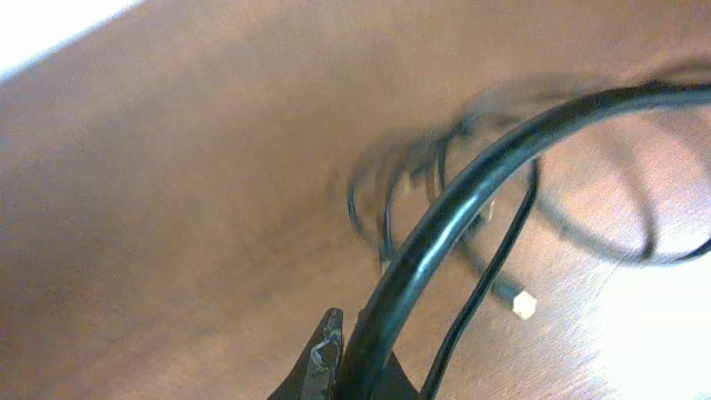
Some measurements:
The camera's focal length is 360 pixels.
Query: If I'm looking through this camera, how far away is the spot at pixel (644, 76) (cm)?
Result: That's 29.5 cm.
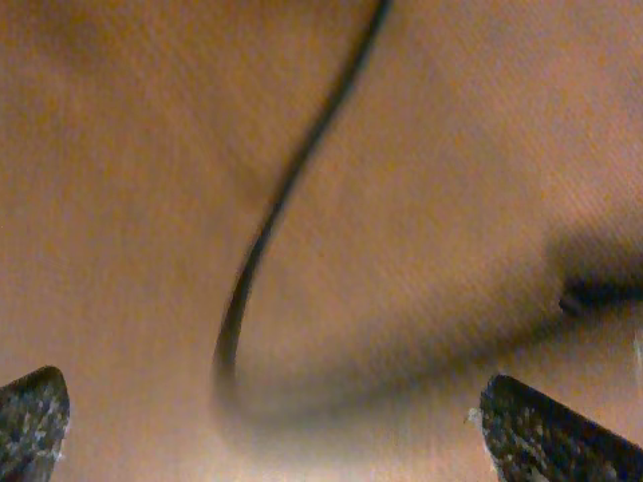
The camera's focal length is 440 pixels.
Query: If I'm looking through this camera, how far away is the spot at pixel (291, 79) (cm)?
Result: That's 17.9 cm.
